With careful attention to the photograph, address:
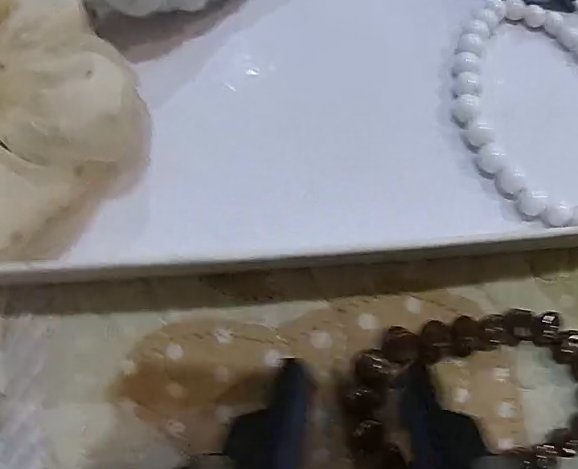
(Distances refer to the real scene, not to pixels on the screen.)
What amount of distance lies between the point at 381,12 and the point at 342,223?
0.086 metres

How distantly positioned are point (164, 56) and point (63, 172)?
0.188ft

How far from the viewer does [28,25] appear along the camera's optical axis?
12.4 centimetres

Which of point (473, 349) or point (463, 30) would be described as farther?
point (463, 30)

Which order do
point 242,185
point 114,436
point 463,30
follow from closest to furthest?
point 114,436, point 242,185, point 463,30

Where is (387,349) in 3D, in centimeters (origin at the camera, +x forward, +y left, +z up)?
(12.7, -2.6, -3.1)

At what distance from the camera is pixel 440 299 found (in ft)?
0.439

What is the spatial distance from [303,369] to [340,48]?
0.353ft

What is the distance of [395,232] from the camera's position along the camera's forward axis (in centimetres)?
13.9

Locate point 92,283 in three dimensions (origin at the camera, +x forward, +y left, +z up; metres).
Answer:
(0.133, 0.056, -0.013)

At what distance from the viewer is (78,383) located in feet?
0.405

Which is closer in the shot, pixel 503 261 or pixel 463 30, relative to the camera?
pixel 503 261

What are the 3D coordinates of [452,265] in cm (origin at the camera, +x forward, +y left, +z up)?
(13.7, -4.7, -0.9)

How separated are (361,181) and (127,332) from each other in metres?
0.079

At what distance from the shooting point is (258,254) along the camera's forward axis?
102 mm

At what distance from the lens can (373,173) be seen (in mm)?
145

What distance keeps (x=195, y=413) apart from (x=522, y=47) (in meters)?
0.170

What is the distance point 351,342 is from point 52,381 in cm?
8.5

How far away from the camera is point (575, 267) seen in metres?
0.138

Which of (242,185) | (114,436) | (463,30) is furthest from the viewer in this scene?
(463,30)

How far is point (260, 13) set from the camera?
16.5cm

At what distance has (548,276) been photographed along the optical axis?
13.7 cm

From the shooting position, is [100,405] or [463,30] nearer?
[100,405]
